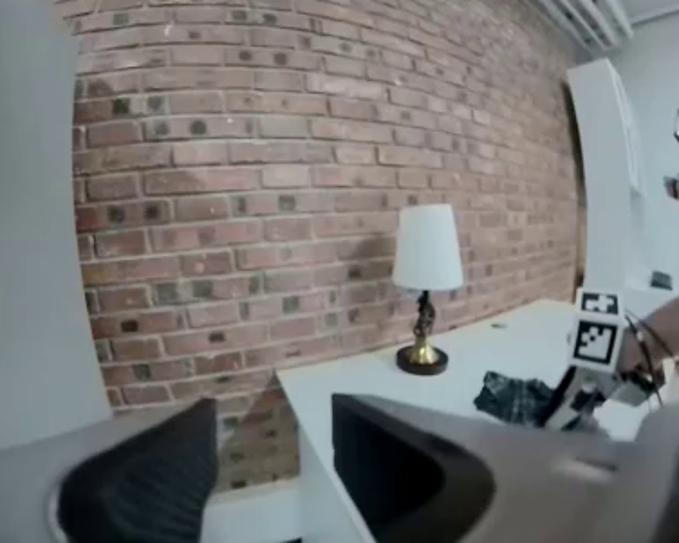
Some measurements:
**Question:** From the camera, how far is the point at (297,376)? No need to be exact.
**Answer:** The point at (297,376) sits about 0.61 m away.

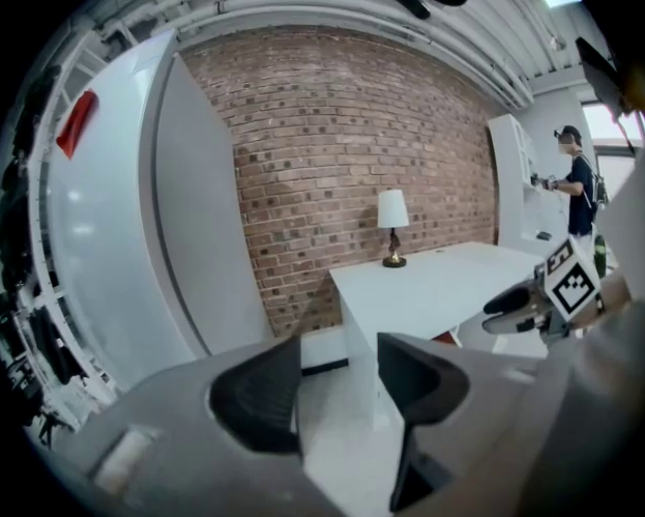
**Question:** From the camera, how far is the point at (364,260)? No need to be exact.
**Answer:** The point at (364,260) sits about 0.87 m away.

